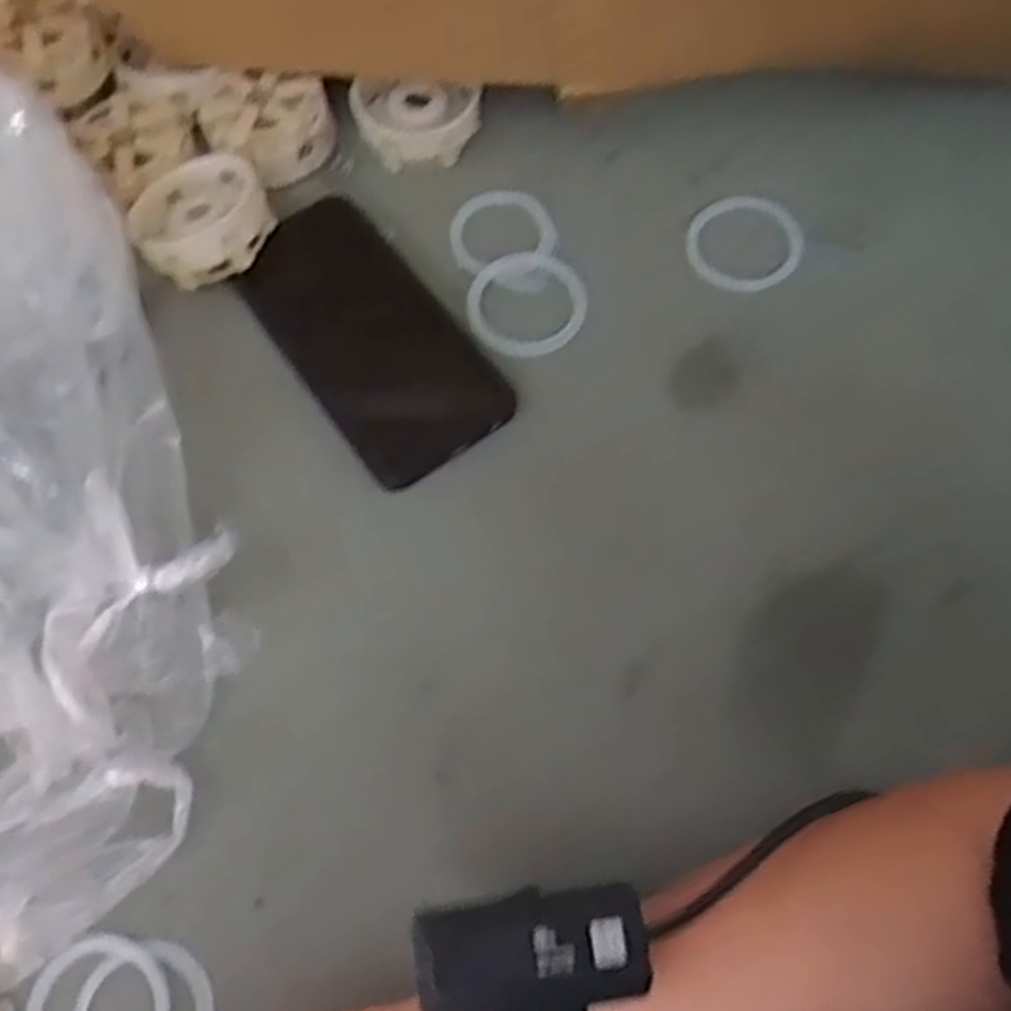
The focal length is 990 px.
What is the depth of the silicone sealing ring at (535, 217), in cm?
51.8
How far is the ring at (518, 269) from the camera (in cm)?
49.9
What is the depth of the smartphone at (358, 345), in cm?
49.0
